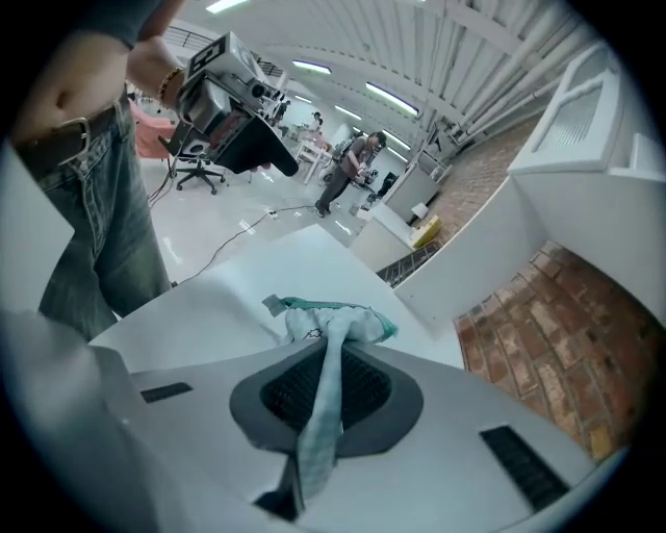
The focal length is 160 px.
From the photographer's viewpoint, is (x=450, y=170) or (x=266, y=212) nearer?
(x=266, y=212)

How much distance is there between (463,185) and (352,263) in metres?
1.829

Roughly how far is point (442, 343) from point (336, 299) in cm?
39.6

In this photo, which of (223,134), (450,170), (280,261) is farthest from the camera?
(450,170)

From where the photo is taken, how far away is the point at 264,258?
32.0cm

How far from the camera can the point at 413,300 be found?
49.9 cm

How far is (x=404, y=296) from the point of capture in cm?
50.7

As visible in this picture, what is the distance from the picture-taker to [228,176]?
6.036 feet

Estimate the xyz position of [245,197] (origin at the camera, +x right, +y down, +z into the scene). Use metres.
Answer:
(-1.105, -0.834, 1.743)

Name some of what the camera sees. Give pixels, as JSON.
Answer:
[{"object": "zipper pouch", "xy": [332, 321]}]

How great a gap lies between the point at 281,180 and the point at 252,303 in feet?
10.090

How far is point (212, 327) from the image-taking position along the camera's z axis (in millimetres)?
181

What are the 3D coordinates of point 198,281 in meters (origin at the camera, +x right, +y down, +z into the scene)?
(-0.218, 0.030, 0.208)

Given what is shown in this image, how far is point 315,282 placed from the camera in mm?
354

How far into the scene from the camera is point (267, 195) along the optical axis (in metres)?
2.060

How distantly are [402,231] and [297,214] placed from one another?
1.392m

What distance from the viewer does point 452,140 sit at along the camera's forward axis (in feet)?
6.860

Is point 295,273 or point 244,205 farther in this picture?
point 244,205
